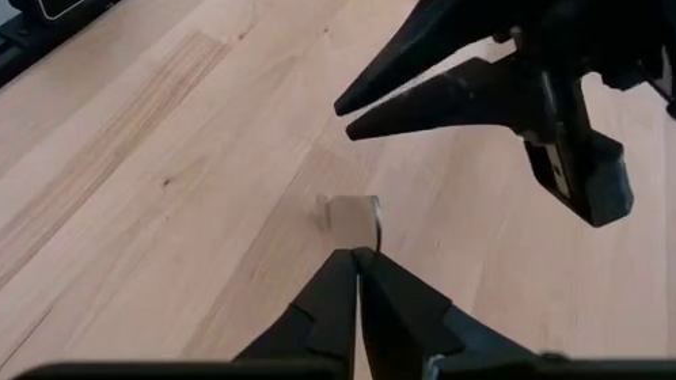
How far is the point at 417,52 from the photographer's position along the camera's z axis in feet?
0.56

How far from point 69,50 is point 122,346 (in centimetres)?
20.5

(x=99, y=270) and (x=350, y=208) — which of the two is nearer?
(x=99, y=270)

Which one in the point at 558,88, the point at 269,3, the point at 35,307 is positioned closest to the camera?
the point at 558,88

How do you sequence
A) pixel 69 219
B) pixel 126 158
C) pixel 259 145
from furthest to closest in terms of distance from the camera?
pixel 259 145 > pixel 126 158 > pixel 69 219

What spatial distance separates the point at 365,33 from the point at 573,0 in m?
0.26

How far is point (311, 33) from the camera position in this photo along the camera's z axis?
0.37 meters

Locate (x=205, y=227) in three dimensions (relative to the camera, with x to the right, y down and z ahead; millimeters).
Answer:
(-78, 22, 257)

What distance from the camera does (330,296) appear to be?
78 mm

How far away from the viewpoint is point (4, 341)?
19.8cm

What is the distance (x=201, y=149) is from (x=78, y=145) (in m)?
0.07

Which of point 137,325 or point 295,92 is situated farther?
point 295,92

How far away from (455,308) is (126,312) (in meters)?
0.20

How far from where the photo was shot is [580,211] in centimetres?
19.8

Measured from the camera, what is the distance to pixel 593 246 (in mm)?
344

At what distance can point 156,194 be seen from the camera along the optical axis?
259mm

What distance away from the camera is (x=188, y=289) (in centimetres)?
23.6

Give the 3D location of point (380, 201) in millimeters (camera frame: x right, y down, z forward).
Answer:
(29, 8, 305)

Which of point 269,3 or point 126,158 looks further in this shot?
point 269,3

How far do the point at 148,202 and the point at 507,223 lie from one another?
246mm

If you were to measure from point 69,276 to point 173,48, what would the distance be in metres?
0.18

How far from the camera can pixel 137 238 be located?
24.2cm

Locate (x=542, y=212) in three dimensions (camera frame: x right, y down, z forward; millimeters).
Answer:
(155, 17, 345)
